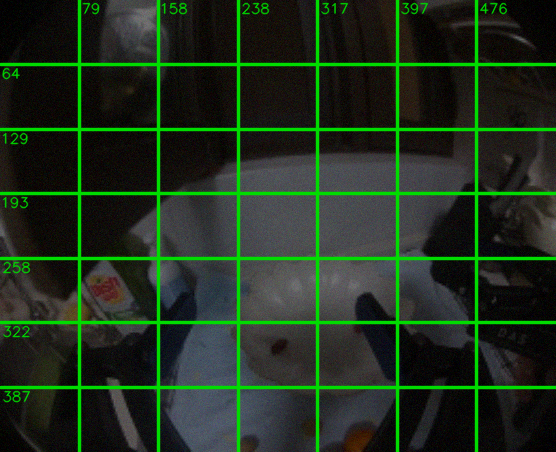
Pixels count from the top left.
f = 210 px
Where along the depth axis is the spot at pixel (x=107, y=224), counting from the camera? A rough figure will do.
About 101 millimeters

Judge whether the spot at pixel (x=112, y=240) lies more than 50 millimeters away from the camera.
Yes

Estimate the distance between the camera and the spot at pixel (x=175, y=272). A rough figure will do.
About 332 millimeters

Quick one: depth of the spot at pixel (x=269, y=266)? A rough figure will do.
About 431 millimeters

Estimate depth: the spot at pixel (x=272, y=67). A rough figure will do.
About 374 millimeters

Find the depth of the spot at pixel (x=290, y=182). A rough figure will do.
About 357 millimeters

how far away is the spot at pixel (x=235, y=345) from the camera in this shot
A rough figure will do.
About 326 millimeters

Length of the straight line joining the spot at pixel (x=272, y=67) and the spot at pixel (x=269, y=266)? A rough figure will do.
About 450 millimeters

